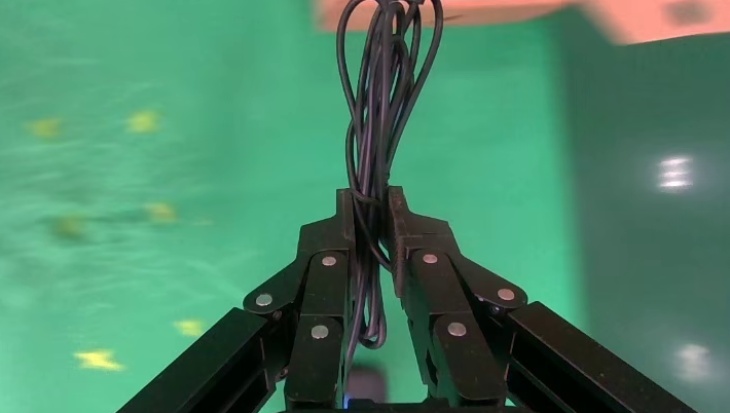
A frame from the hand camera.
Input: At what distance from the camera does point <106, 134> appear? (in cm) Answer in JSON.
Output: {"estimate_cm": 27.7}
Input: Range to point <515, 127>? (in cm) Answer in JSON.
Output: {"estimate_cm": 37.8}
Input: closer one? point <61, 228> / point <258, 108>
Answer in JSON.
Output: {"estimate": "point <61, 228>"}
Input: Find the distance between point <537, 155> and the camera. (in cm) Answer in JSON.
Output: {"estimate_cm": 38.5}
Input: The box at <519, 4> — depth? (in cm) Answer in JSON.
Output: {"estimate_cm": 33.8}
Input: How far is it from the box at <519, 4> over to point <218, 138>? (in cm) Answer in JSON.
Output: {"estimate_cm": 24.3}
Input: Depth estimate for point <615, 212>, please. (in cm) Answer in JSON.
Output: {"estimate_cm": 41.4}
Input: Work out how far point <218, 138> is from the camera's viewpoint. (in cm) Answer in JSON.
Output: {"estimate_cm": 30.4}
